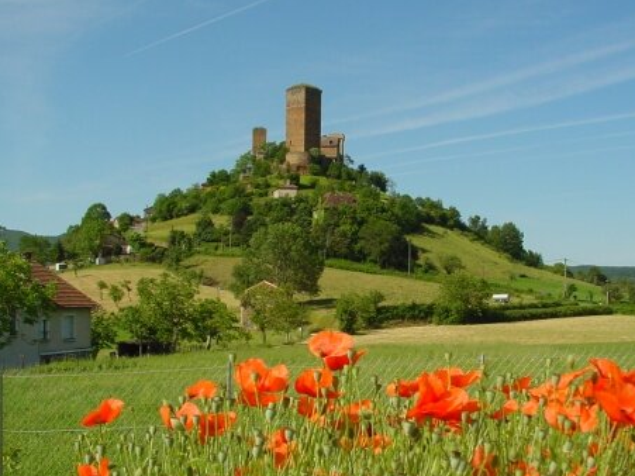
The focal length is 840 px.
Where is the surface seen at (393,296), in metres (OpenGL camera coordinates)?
(4.83, -3.71, -53.08)

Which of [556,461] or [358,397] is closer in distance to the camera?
[556,461]

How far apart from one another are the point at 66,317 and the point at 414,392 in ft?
108

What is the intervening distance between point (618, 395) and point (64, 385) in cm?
1522

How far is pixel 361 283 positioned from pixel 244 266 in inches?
332

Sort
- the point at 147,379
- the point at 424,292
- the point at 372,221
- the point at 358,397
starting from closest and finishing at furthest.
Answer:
the point at 358,397 < the point at 147,379 < the point at 424,292 < the point at 372,221

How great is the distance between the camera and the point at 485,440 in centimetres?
210

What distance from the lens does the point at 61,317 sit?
109ft

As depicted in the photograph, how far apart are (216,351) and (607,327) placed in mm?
22705

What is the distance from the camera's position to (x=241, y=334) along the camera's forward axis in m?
34.7

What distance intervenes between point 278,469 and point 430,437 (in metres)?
0.38

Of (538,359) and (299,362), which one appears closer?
(538,359)

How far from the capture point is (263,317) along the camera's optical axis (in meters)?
38.3

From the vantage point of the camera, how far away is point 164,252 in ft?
233

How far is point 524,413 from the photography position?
6.67 feet

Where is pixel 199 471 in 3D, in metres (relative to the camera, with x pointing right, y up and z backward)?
(-0.29, -0.57, -2.07)

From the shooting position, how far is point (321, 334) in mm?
2071

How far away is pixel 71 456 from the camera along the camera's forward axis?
27.3 ft

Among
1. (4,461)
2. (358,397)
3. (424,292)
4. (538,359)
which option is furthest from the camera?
(424,292)

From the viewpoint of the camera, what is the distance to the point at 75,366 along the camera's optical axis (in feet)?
65.8

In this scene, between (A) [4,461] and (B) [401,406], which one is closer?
(B) [401,406]

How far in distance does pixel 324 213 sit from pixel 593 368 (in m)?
75.2

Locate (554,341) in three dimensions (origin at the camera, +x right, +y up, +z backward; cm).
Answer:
(1027, -450, -3598)
